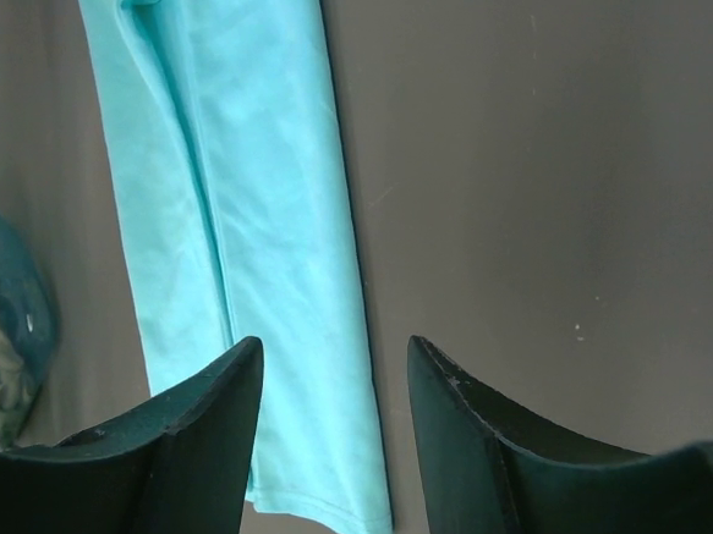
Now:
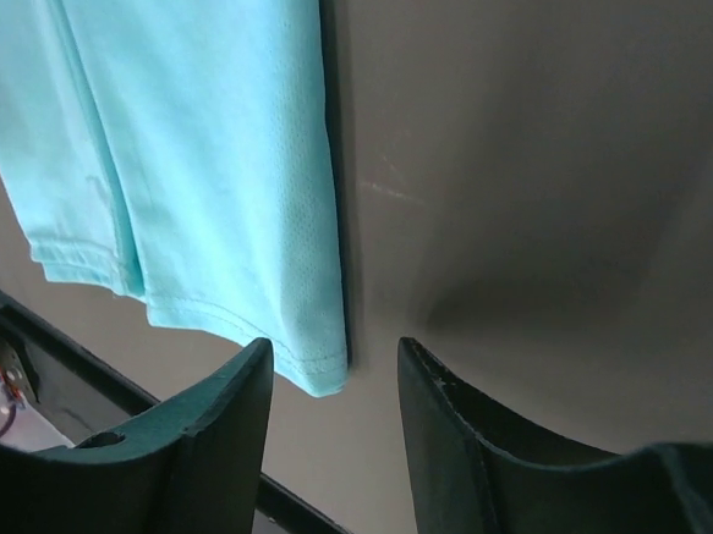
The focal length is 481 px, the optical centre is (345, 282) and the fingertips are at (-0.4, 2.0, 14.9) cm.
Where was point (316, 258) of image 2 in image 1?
[370, 453]
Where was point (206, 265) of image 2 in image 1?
[298, 467]
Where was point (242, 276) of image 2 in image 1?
[323, 471]
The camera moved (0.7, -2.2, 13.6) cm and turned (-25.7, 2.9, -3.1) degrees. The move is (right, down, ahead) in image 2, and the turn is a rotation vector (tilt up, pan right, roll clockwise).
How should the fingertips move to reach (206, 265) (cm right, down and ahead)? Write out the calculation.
In image 1: (298, 467)
Lens distortion: small
Without the rotation = (298, 467) rotated by (25.7, -2.9, 3.1) degrees = (273, 240)
Shift in x = 273 - 206 = 67 px
Pixels from centre = 273 - 345 = -72 px
Depth = (focal length * move right - pixels from centre * move ahead) / shift = (481 * 0.7 - (-72) * 13.6) / 67 = (336.7 - (-979.2)) / 67 = 1315.9 / 67 = 19.6 cm
Right of the camera = (x - centre x) * depth / focal length = (206 - 345) * 19.6 / 481 = -5.7 cm
Down from the camera = (y - centre y) * depth / focal length = (265 - 282) * 19.6 / 481 = -0.7 cm
From the fingertips = (right, down, depth) - fingertips = (-5.7, -0.7, 19.6) - (-0.4, 2.0, 14.9) = (-5.3, -2.7, 4.7) cm
Between the fingers? no
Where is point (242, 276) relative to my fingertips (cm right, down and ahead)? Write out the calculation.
In image 1: (323, 471)
Lens distortion: small
Without the rotation = (323, 471) rotated by (25.7, -2.9, 3.1) degrees = (297, 245)
Shift in x = 297 - 242 = 55 px
Pixels from centre = 297 - 345 = -48 px
Depth = (focal length * move right - pixels from centre * move ahead) / shift = (481 * 0.7 - (-48) * 13.6) / 55 = (336.7 - (-652.8)) / 55 = 989.5 / 55 = 18.0 cm
Right of the camera = (x - centre x) * depth / focal length = (242 - 345) * 18.0 / 481 = -3.9 cm
Down from the camera = (y - centre y) * depth / focal length = (276 - 282) * 18.0 / 481 = -0.2 cm
From the fingertips = (right, down, depth) - fingertips = (-3.9, -0.2, 18.0) - (-0.4, 2.0, 14.9) = (-3.5, -2.2, 3.1) cm
Between the fingers? no
